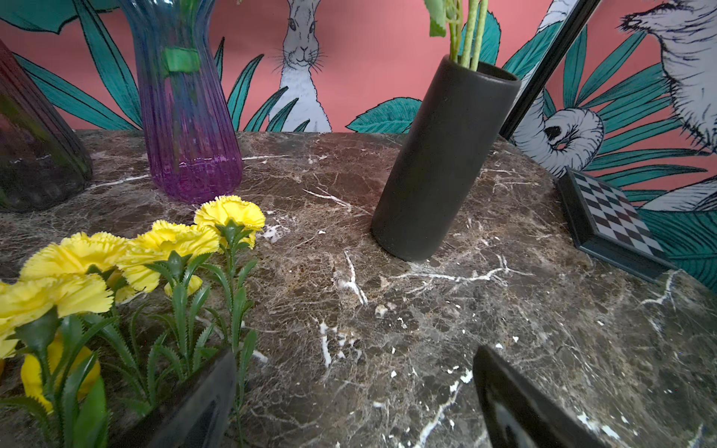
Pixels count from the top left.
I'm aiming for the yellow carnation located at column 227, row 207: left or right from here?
left
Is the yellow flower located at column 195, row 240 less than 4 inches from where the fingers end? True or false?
false
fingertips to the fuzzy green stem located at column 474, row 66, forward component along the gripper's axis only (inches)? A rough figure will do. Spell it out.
eight inches
